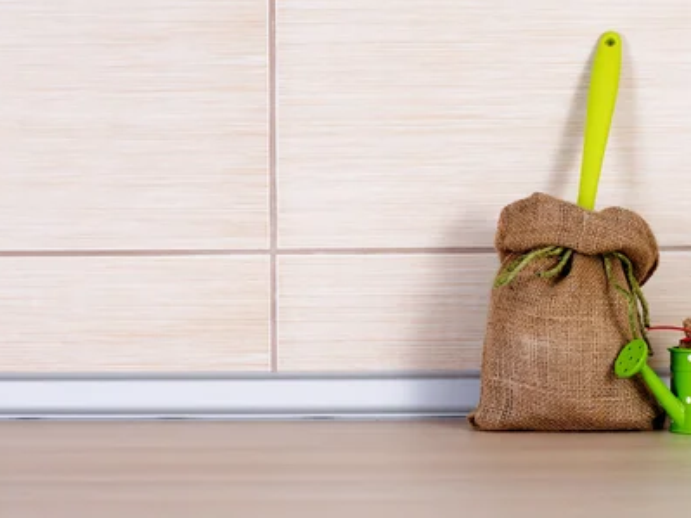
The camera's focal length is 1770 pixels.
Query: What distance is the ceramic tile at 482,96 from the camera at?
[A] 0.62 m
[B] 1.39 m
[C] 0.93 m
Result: B
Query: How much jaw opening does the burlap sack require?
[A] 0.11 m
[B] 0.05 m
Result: A
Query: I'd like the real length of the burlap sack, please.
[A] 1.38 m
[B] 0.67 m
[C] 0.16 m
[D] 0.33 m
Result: C
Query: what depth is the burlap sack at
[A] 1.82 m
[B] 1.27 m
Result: B
